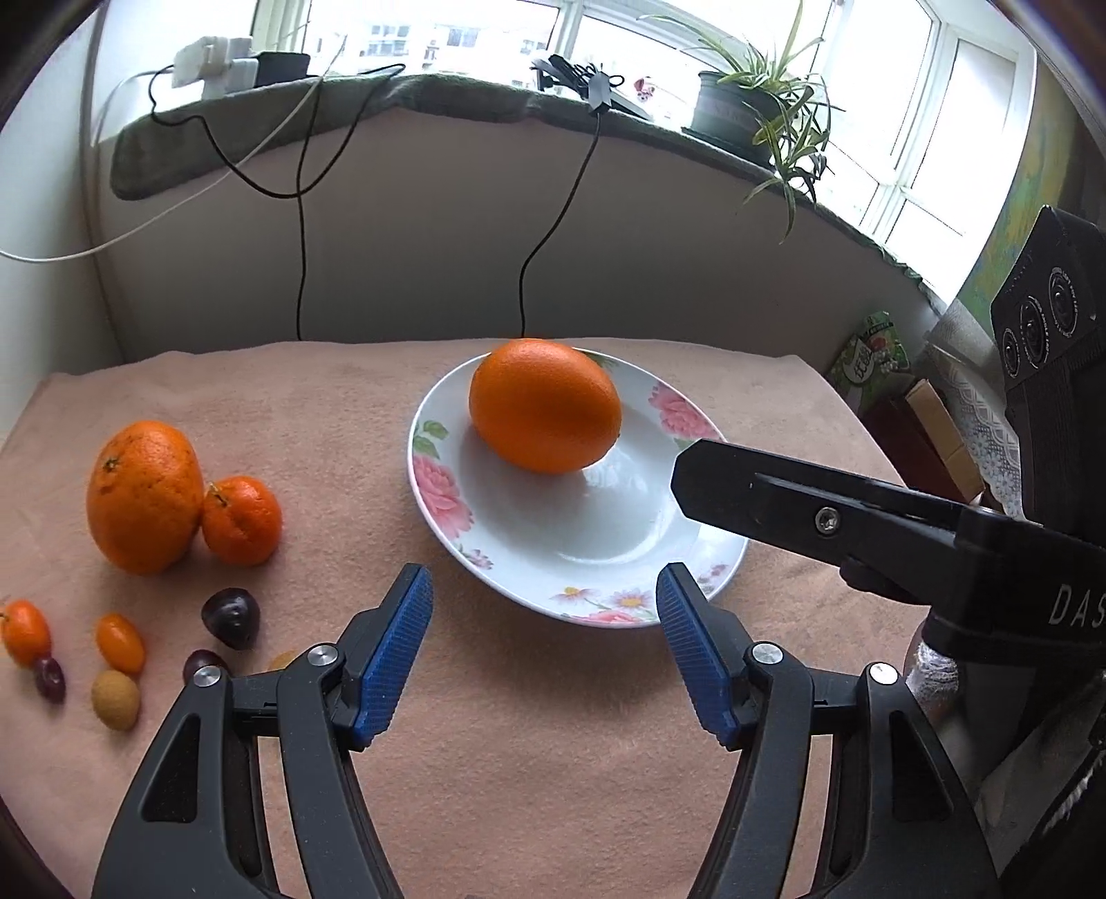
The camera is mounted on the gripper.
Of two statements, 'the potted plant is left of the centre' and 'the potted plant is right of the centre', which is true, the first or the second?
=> The second
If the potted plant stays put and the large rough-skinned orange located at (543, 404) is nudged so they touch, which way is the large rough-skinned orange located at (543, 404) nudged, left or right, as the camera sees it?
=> Right
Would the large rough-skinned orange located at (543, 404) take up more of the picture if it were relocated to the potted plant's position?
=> No
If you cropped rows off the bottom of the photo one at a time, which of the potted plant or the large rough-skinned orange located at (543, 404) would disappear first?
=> The large rough-skinned orange
